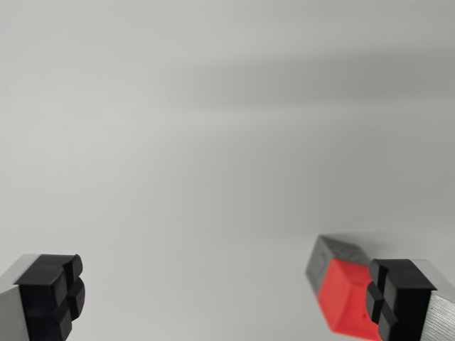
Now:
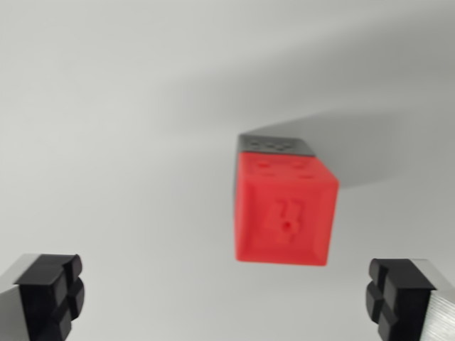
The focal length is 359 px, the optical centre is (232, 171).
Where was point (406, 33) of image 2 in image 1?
[437, 195]
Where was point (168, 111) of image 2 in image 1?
[277, 212]
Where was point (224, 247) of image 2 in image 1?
[289, 308]
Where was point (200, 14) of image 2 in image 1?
[314, 160]
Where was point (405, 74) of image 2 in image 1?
[431, 219]
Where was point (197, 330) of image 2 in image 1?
out of view
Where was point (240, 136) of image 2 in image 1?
[320, 236]
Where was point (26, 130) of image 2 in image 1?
[180, 208]
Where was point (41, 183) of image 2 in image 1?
[177, 243]
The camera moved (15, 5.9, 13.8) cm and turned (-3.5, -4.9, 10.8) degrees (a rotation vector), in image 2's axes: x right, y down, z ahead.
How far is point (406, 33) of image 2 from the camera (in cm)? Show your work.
In image 1: (437, 195)
Lens distortion: small
Corrected for the turn = (437, 195) rotated by (3.5, 4.9, -10.8) degrees = (479, 130)
Disparity in y = 130 - 33 = 97 px
Pixels from centre = 130 - 171 = -41 px
Depth = (focal length * move down - pixels from centre * move ahead) / disparity = (359 * 5.9 - (-41) * 13.8) / 97 = (2118.1 - (-565.8)) / 97 = 2683.9 / 97 = 27.7 cm
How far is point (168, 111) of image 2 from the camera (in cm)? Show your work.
In image 1: (277, 212)
Lens distortion: small
Corrected for the turn = (277, 212) rotated by (3.5, 4.9, -10.8) degrees = (313, 178)
Disparity in x = 313 - 168 = 145 px
Pixels from centre = 313 - 232 = 81 px
Depth = (focal length * move right - pixels from centre * move ahead) / disparity = (359 * 15 - 81 * 13.8) / 145 = (5385 - 1117.8) / 145 = 4267.2 / 145 = 29.4 cm
